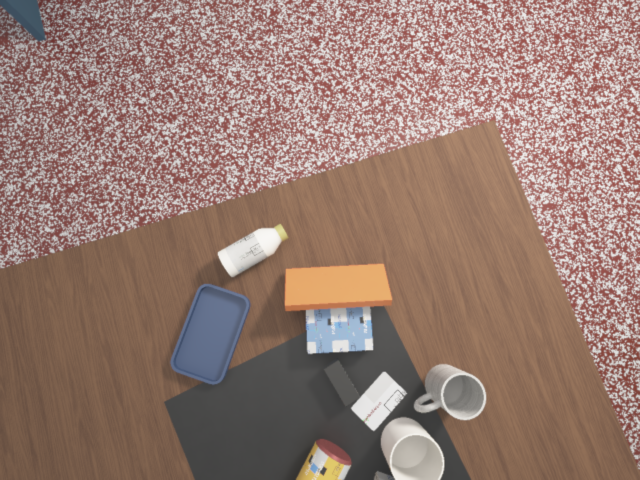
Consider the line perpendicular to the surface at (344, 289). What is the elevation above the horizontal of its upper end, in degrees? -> 50°
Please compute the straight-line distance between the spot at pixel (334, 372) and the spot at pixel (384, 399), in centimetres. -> 10.5 cm
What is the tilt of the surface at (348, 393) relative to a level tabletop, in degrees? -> 0°
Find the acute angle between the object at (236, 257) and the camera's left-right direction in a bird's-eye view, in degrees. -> 30°
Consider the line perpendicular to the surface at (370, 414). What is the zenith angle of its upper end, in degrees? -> 0°
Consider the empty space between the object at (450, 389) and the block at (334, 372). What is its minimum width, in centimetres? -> 8.8 cm
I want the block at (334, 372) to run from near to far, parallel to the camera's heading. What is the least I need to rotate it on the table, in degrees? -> 33°
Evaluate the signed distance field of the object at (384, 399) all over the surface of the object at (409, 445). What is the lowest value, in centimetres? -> 1.0 cm
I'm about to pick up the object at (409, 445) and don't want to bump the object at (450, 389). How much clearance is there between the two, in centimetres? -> 2.5 cm
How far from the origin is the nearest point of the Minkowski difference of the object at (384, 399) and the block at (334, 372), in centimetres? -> 0.6 cm
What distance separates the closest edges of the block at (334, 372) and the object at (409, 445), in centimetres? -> 7.0 cm
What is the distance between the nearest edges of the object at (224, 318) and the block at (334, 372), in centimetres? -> 15.7 cm
